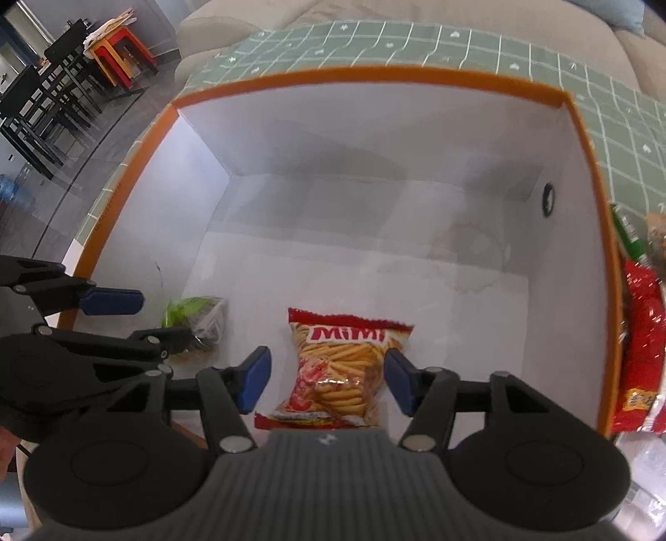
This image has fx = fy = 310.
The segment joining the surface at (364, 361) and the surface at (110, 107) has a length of 2.73 m.
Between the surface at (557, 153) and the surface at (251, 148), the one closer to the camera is the surface at (557, 153).
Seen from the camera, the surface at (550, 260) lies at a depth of 0.15 m.
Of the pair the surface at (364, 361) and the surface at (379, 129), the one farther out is the surface at (379, 129).
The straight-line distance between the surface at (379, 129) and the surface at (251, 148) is 0.12 m.
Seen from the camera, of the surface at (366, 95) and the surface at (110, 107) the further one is the surface at (110, 107).
